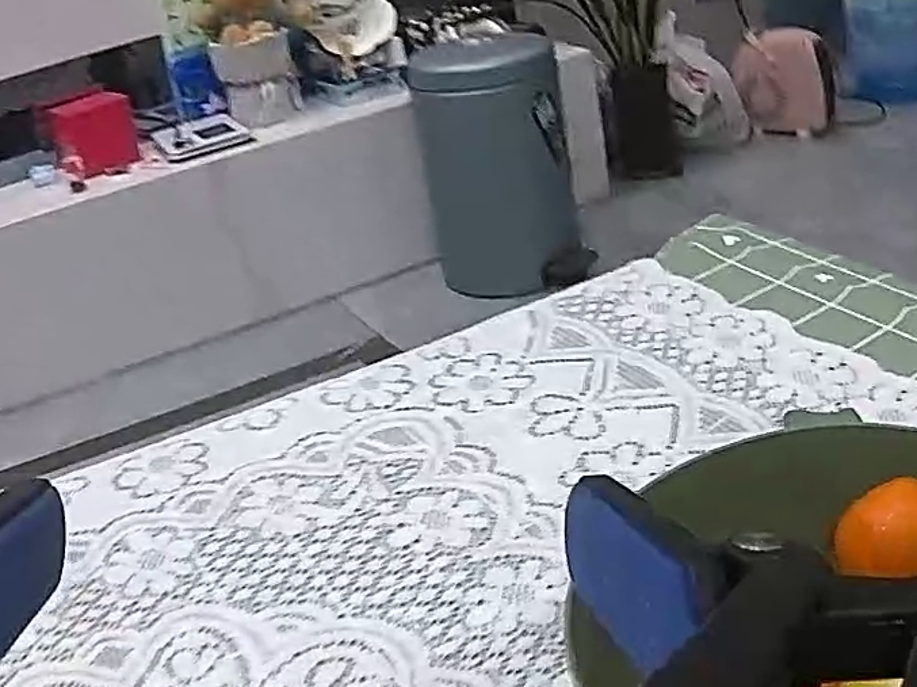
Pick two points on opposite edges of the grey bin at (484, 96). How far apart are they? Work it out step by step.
Physical size ≈ 23.8 cm
Edges: (427, 177), (568, 157)
Size in the image = √((568 − 427)² + (177 − 157)²) = 142 px
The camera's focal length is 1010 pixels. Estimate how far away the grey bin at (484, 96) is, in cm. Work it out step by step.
Depth = focal length × physical size ÷ size in the image = 1010 × 23.8 ÷ 142 = 169.3 cm
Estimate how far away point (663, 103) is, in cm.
201.1
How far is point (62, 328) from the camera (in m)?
1.644
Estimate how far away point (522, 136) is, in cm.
159.4
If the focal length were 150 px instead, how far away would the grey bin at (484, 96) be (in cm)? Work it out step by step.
Depth = focal length × physical size ÷ size in the image = 150 × 23.8 ÷ 142 = 25.1 cm
